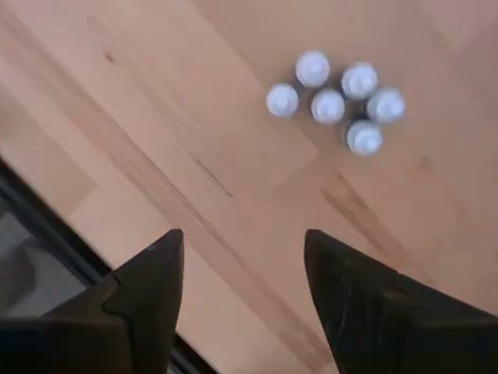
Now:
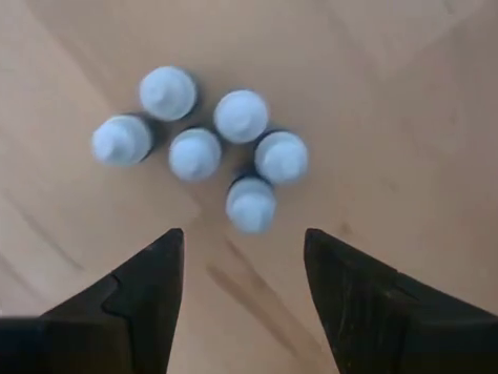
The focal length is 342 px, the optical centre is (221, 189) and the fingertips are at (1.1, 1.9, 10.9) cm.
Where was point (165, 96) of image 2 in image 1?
[315, 69]
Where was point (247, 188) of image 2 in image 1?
[361, 127]
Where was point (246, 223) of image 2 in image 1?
[361, 148]
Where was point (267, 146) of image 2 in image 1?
[378, 98]
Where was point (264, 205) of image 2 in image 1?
[374, 136]
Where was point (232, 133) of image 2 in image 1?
[357, 91]
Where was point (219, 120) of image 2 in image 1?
[344, 84]
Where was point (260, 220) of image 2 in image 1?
[371, 145]
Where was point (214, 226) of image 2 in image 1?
[326, 161]
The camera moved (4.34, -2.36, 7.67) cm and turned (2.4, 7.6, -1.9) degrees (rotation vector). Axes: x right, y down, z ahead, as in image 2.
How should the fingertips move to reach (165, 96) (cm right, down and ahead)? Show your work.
In image 1: (315, 69)
Lens distortion: small
Without the rotation = (315, 69) rotated by (-2.4, -7.6, 1.9) degrees = (270, 90)
Disparity in x = 270 - 165 = 105 px
Pixels from centre = 270 - 221 = 49 px
Depth = (focal length * move right - pixels from centre * move ahead) / disparity = (342 * 4.34 - 49 * 7.67) / 105 = (1484.28 - 375.83) / 105 = 1108.45 / 105 = 10.6 cm
Right of the camera = (x - centre x) * depth / focal length = (165 - 221) * 10.6 / 342 = -1.7 cm
Down from the camera = (y - centre y) * depth / focal length = (96 - 189) * 10.6 / 342 = -2.9 cm
From the fingertips = (right, down, depth) - fingertips = (-1.7, -2.9, 10.6) - (1.1, 1.9, 10.9) = (-2.8, -4.8, -0.3) cm
Between the fingers? no
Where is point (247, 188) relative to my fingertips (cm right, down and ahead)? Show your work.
In image 1: (361, 127)
Lens distortion: small
Without the rotation = (361, 127) rotated by (-2.4, -7.6, 1.9) degrees = (311, 148)
Disparity in x = 311 - 247 = 64 px
Pixels from centre = 311 - 221 = 90 px
Depth = (focal length * move right - pixels from centre * move ahead) / disparity = (342 * 4.34 - 90 * 7.67) / 64 = (1484.28 - 690.3) / 64 = 793.98 / 64 = 12.4 cm
Right of the camera = (x - centre x) * depth / focal length = (247 - 221) * 12.4 / 342 = 0.9 cm
Down from the camera = (y - centre y) * depth / focal length = (188 - 189) * 12.4 / 342 = 0.0 cm
From the fingertips = (right, down, depth) - fingertips = (0.9, 0.0, 12.4) - (1.1, 1.9, 10.9) = (-0.2, -1.9, 1.5) cm
Between the fingers? no
